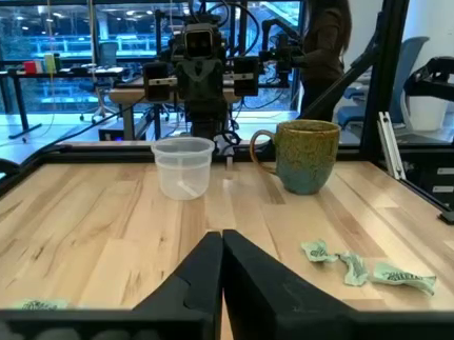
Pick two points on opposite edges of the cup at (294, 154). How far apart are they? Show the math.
Actual size ~ 13.5 cm
Opposite edges: (294, 120), (294, 193)
Size in the image = 193 - 120 = 73 px
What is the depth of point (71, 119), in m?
4.540
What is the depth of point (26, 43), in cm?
421.6
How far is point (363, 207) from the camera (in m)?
0.541
